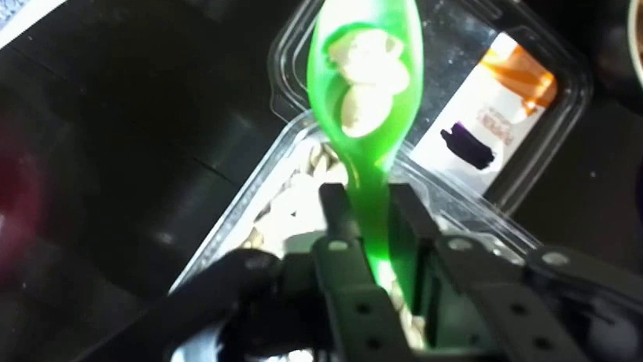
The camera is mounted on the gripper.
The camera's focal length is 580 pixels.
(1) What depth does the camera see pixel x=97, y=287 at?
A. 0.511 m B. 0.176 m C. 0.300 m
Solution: C
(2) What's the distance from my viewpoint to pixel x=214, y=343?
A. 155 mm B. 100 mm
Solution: B
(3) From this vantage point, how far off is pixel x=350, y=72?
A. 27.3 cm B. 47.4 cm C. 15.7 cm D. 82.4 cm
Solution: C
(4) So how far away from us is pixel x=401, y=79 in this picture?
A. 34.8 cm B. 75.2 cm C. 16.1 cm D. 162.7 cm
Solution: C
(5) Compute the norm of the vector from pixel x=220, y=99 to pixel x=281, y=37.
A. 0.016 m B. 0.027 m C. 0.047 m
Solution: C
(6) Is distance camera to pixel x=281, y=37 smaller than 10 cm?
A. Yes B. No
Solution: B
